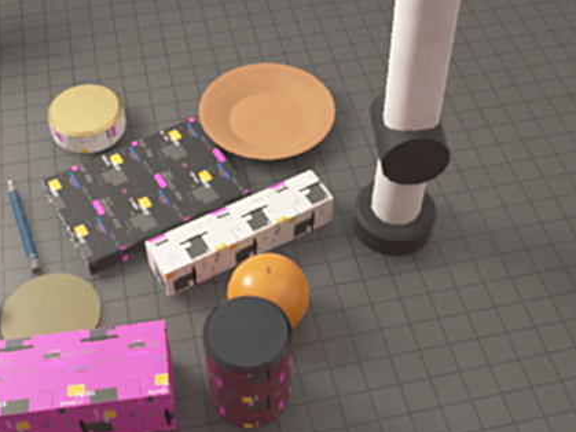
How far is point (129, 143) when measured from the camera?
967 mm

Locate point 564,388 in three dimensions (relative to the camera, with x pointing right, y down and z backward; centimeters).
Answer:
(25.6, 16.0, -78.4)

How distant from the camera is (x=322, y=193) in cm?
87.3

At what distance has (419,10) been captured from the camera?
0.646m

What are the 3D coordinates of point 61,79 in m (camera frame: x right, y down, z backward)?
(-0.282, -0.170, -1.033)

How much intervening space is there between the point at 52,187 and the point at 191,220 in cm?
15.6

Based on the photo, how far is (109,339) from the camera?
2.393 feet

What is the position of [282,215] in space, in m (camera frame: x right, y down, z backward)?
(-0.006, -0.001, -0.854)

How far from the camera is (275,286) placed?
0.765 meters

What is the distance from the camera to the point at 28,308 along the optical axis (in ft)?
2.698

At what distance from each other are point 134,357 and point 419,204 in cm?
32.5

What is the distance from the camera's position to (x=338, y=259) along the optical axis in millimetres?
870

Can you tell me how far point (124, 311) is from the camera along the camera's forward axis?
0.827m

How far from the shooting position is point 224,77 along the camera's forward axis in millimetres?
1010
